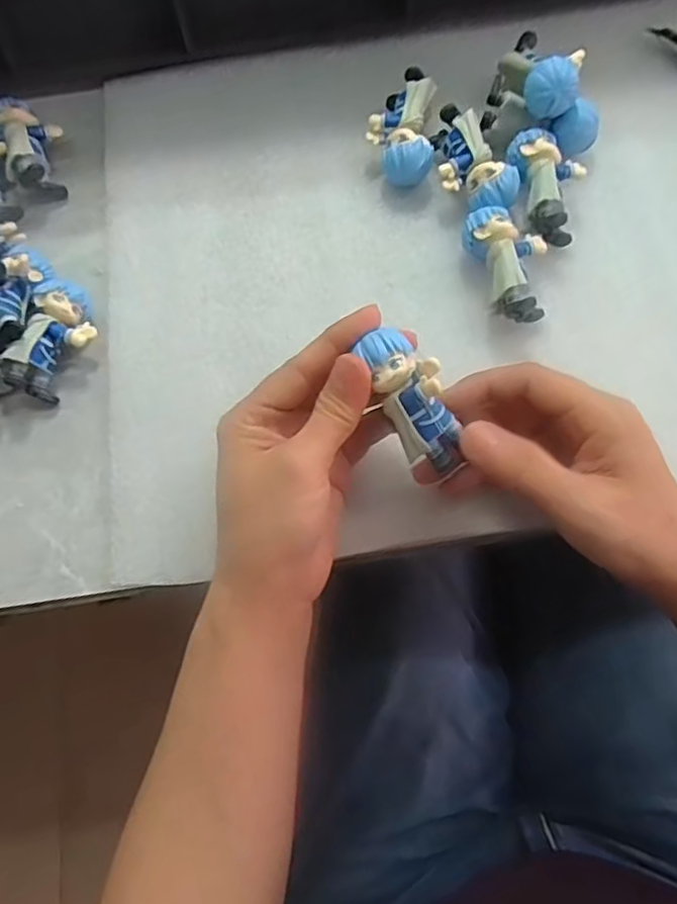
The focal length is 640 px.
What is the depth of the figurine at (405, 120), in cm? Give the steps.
Opposite edges: (409, 67), (405, 188)
Real size ≈ 6.8 cm
Apparent size = √((409 - 405)² + (188 - 67)²) = 121 px
Distance from the camera = focal length × real size / apparent size = 640 × 6.8 / 121 = 36.0 cm
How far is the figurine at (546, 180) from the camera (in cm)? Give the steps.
Opposite edges: (530, 128), (568, 245)
Real size ≈ 6.7 cm
Apparent size = √((568 - 530)² + (245 - 128)²) = 123 px
Distance from the camera = focal length × real size / apparent size = 640 × 6.7 / 123 = 34.9 cm
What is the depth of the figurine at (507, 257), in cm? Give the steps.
Opposite edges: (487, 206), (539, 320)
Real size ≈ 6.5 cm
Apparent size = √((539 - 487)² + (320 - 206)²) = 125 px
Distance from the camera = focal length × real size / apparent size = 640 × 6.5 / 125 = 33.3 cm
